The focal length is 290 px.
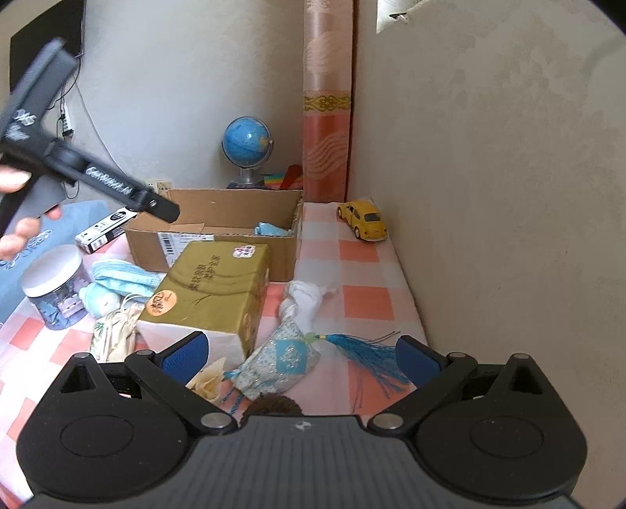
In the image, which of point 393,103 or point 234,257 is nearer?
point 234,257

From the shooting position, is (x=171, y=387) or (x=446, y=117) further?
(x=446, y=117)

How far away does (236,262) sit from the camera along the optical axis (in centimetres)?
28.3

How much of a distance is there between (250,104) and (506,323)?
51.15 inches

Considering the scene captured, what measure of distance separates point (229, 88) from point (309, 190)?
66.4 cm

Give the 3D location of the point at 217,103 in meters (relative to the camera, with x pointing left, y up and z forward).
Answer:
(0.388, 0.745, 1.131)

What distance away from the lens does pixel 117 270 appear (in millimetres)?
276

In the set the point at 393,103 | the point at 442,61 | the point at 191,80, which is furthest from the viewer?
the point at 191,80

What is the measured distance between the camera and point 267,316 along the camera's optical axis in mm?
307

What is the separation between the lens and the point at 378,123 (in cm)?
52.3

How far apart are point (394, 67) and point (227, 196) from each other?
0.350m

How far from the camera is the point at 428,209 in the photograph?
306 mm

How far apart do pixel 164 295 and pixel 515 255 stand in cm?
27.9

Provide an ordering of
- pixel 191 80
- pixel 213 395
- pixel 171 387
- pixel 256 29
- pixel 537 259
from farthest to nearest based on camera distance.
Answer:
pixel 191 80
pixel 256 29
pixel 213 395
pixel 537 259
pixel 171 387

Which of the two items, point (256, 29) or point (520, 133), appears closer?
point (520, 133)

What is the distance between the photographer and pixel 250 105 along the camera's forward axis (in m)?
1.142

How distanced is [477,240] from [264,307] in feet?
0.737

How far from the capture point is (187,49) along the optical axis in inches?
37.98

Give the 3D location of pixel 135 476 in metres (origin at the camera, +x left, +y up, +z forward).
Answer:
(0.028, -0.035, 0.034)

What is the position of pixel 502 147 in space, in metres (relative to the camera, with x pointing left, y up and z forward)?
(-0.142, 0.086, 0.159)

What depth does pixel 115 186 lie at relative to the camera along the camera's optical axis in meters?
0.164

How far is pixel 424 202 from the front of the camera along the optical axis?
12.43 inches

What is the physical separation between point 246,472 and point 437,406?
46mm
